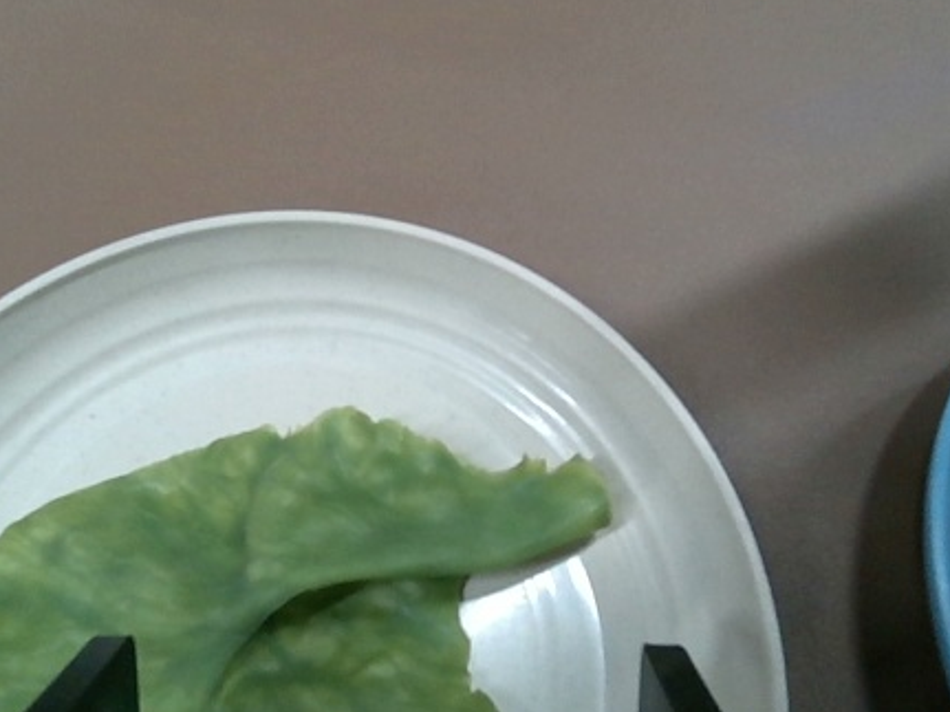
> With the gripper held fixed, is a leftward move what the beige plate at (283, 298) needs to line up with it? Yes or no?
no
> Is a 2 cm forward movement of the gripper going to overshoot the beige plate at (283, 298) with the fingertips? Yes or no?
no
> Is the gripper to the right or left of the lettuce at (261, 642) in the image?
right
